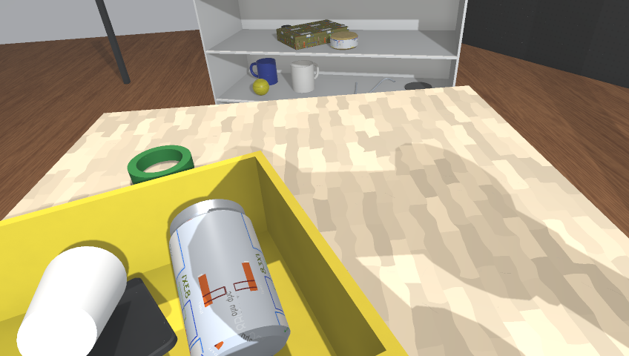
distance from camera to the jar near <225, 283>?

13 inches.

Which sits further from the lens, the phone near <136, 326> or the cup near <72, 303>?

The phone.

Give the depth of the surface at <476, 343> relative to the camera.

15 inches.

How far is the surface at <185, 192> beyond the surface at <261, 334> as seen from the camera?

5 inches.

